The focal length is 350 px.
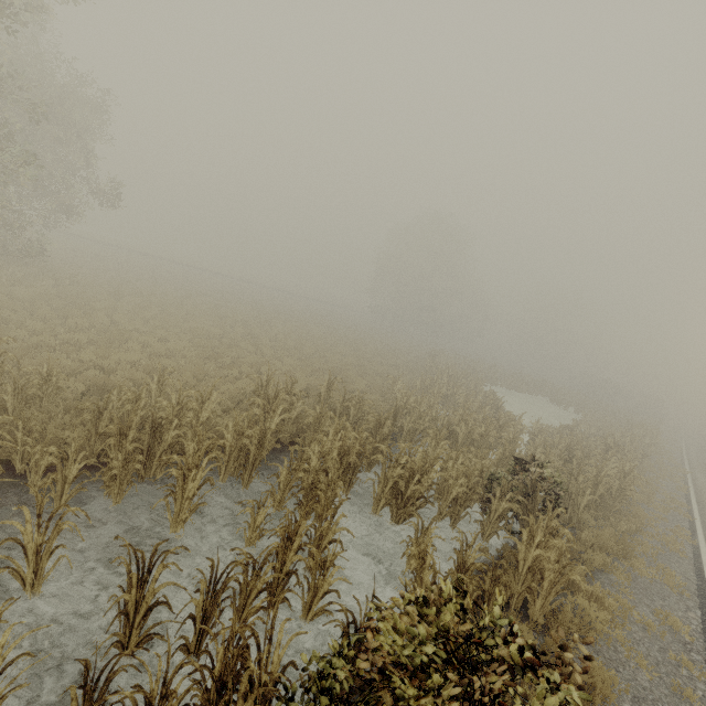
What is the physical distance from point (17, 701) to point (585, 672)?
5.75 m

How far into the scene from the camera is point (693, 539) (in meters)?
12.6

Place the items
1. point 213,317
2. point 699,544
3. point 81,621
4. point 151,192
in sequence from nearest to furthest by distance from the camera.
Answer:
point 81,621
point 699,544
point 213,317
point 151,192

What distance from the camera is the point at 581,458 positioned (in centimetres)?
1386

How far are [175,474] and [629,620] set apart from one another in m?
9.61

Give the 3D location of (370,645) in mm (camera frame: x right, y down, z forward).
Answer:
(168, 2878, 3469)

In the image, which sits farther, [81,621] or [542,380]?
[542,380]

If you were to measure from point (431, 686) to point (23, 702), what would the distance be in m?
4.36

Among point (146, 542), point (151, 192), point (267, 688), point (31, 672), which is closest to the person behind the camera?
point (267, 688)

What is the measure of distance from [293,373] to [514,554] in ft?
36.5

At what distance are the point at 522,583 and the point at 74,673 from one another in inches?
276

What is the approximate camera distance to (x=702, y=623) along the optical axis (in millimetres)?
8062

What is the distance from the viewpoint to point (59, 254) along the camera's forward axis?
2578 centimetres

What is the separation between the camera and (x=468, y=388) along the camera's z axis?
22.4m

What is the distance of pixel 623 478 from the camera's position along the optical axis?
12.7 meters
